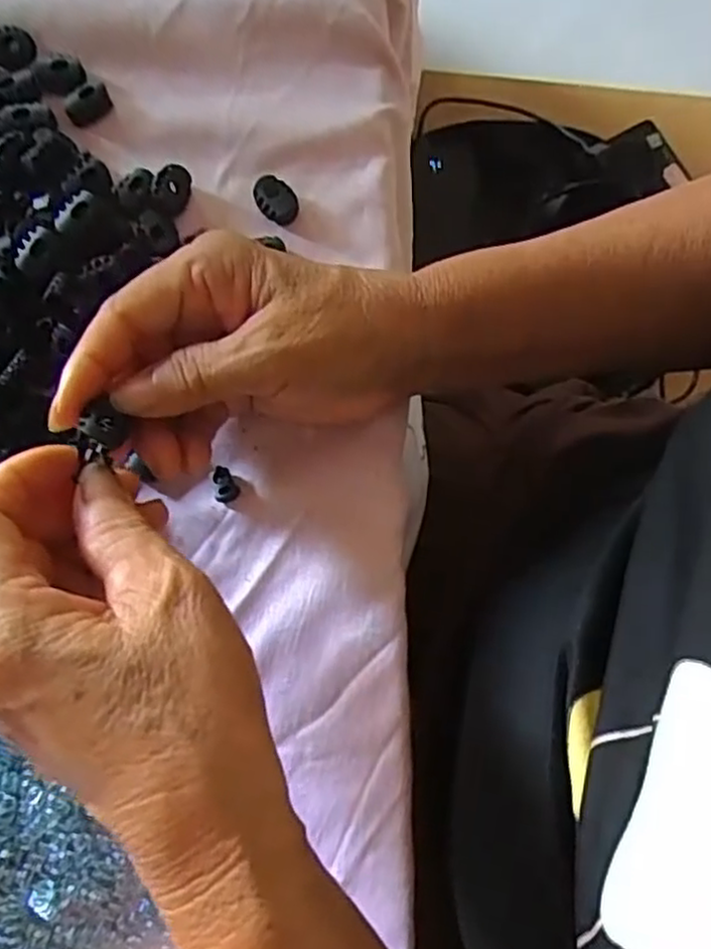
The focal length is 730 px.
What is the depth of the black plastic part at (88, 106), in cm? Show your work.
Endpoints: (68, 118), (107, 89)
True span: about 2.3 cm
Apparent span = sqrt((107 - 68)^2 + (118 - 89)^2) = 49 px
Distance = focal length * true span / apparent span = 730 * 2.3 / 49 = 34.3 cm
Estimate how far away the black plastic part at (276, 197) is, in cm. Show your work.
Endpoints: (256, 181), (295, 220)
True span: about 2.5 cm
Apparent span = sqrt((295 - 256)^2 + (220 - 181)^2) = 55 px
Distance = focal length * true span / apparent span = 730 * 2.5 / 55 = 33.2 cm
